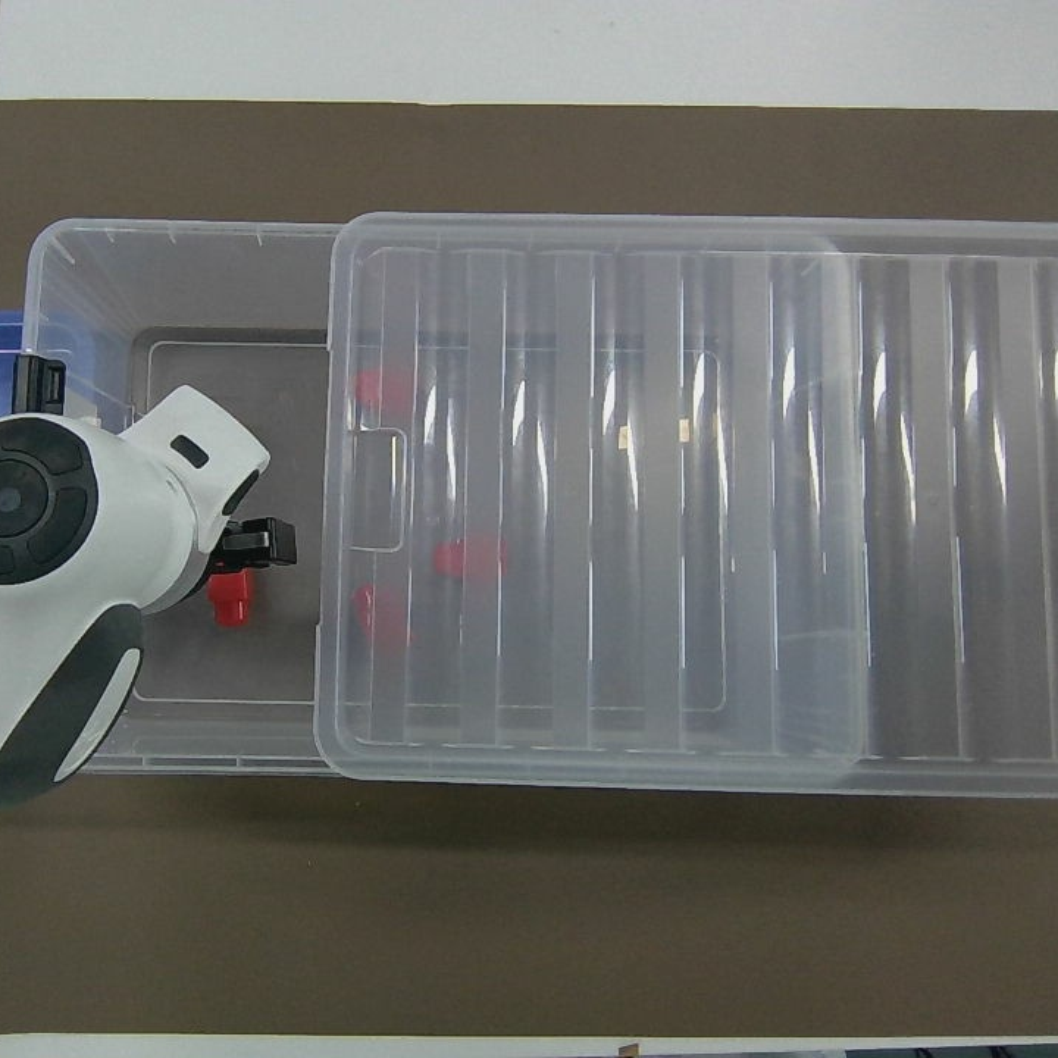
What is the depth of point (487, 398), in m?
0.694
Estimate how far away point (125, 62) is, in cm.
90.9
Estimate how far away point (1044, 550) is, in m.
0.674
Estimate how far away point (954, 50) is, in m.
0.907
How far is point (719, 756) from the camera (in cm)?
66.2
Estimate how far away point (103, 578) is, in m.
0.433
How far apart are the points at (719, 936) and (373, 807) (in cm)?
29.9
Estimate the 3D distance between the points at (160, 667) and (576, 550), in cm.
37.6
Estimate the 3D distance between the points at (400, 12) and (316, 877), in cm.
76.5
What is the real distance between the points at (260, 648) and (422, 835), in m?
0.205
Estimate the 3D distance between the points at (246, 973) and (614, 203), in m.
0.724
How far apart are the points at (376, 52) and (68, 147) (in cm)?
29.0
